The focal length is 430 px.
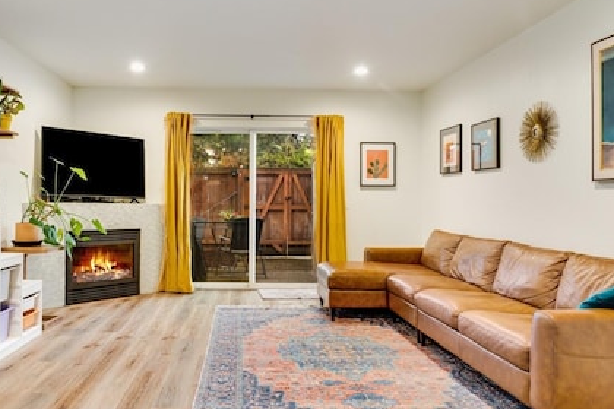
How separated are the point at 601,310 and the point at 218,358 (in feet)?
7.56

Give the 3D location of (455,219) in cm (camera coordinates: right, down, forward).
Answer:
(163, 16, 506)

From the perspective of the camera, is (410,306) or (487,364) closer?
(487,364)

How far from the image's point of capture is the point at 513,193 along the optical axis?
401 cm

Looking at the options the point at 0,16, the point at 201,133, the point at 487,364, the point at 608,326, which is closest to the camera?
the point at 608,326

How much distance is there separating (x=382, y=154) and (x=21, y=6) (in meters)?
4.33

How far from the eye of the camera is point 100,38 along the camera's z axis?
3.64m

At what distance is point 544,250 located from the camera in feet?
11.2

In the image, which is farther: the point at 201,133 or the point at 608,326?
the point at 201,133

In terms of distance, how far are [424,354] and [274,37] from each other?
2906 mm

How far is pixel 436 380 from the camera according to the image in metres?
2.89

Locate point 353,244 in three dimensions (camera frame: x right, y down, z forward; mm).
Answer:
(575, 525, 5793)

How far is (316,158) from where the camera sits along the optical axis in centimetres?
564

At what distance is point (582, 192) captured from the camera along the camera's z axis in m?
3.28

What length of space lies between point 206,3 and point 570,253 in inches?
123

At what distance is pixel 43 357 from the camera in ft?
9.64

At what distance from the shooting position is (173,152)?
528cm

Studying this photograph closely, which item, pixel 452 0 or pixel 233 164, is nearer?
pixel 452 0

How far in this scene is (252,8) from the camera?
3184 mm

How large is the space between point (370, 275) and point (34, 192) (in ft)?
12.0

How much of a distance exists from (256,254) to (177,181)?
1.43 meters

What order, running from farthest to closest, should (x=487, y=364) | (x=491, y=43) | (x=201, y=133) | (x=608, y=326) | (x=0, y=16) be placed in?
(x=201, y=133) > (x=491, y=43) > (x=0, y=16) > (x=487, y=364) > (x=608, y=326)

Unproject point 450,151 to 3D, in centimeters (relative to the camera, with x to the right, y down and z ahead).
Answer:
(162, -62, 515)
